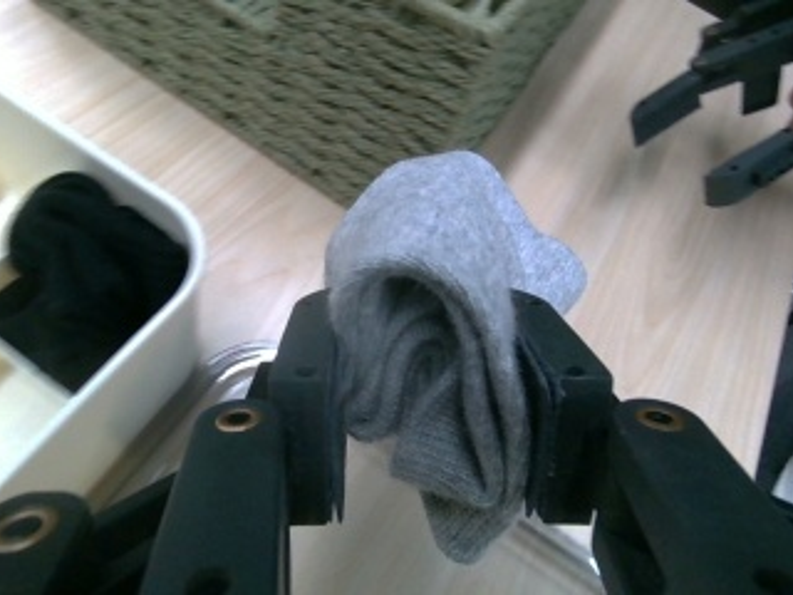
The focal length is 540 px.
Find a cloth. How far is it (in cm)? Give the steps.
Pixel: (95, 259)
Edge pixels: (20, 351), (128, 208)
Span in the image = √((128 − 20)² + (351 − 208)²) = 179 px
Real span ≈ 5.5 cm
Depth = focal length × real span ÷ span in the image = 540 × 5.5 ÷ 179 = 16.6 cm
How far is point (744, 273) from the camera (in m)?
0.32
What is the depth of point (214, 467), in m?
0.06
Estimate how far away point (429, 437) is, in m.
0.08
